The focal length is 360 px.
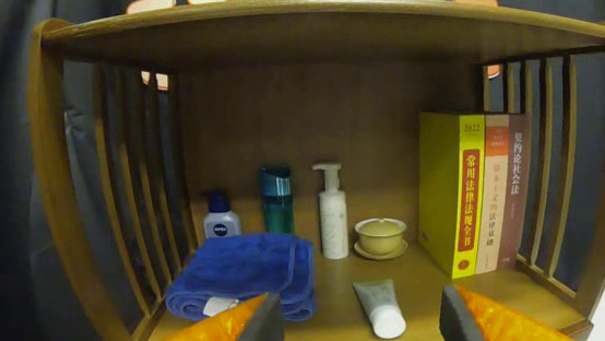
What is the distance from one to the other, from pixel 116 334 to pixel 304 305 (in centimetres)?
23.6

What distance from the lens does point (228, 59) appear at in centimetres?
50.0

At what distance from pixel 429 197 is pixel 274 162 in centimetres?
28.5

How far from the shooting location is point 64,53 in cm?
28.5

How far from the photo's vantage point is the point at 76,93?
91.0 centimetres

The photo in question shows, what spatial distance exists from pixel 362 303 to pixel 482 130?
319 mm

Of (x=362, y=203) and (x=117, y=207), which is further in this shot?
(x=362, y=203)

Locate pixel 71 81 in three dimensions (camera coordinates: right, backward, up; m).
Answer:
(-0.710, -0.885, 0.290)

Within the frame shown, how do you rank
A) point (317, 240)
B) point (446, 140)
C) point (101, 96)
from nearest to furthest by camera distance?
point (101, 96) → point (446, 140) → point (317, 240)

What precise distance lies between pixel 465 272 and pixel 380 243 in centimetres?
15.8

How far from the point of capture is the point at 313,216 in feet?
2.190

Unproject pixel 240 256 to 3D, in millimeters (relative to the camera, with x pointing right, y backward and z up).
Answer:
(-87, -477, -135)

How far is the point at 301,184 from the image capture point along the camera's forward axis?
654 millimetres

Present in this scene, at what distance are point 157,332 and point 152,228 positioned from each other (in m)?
0.175

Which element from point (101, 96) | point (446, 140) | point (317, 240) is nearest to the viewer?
point (101, 96)

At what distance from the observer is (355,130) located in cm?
63.2

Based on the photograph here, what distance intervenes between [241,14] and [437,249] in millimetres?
504

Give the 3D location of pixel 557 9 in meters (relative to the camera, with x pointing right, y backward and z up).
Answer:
(0.944, -0.972, 0.710)

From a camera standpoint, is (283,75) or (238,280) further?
(283,75)

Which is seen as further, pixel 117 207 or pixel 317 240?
pixel 317 240

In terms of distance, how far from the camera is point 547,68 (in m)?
0.391

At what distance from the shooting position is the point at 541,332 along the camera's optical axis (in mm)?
87

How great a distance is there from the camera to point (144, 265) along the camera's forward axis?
0.459 m
